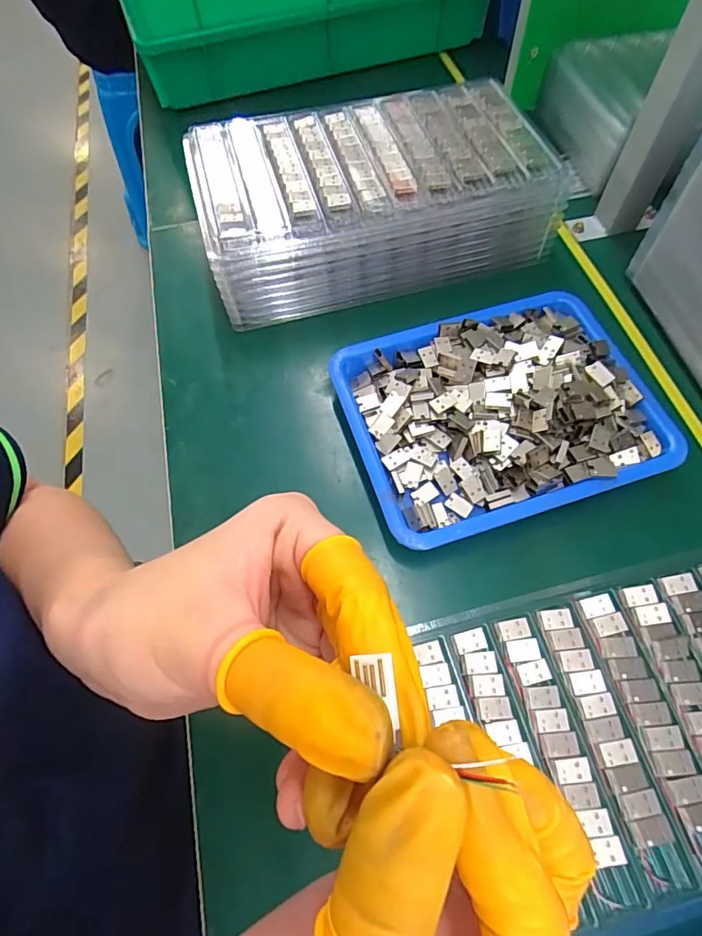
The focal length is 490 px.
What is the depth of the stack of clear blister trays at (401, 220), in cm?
44.9
